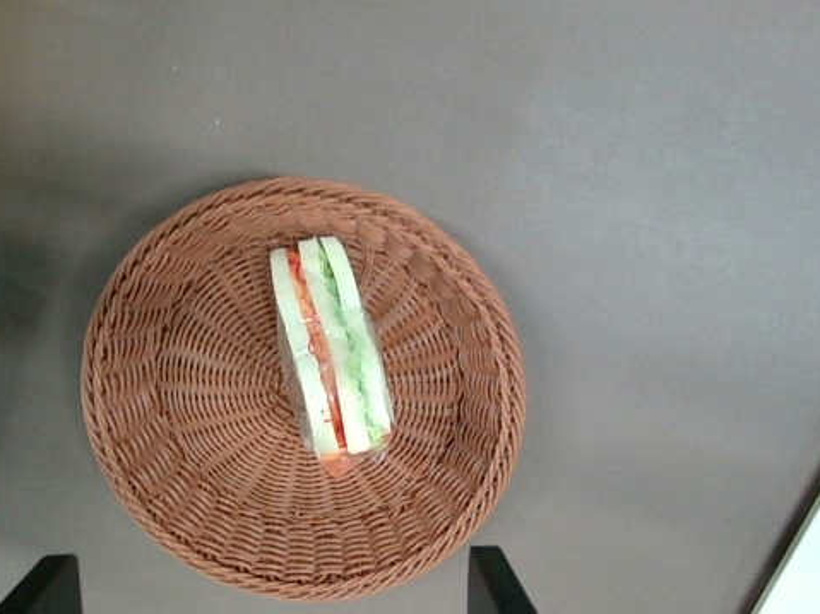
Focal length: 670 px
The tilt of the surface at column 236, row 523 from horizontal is 57 deg.
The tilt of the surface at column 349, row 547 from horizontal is 58 deg.
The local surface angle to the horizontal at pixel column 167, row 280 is 61 deg.
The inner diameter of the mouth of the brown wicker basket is 273 mm.
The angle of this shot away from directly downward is 12 deg.
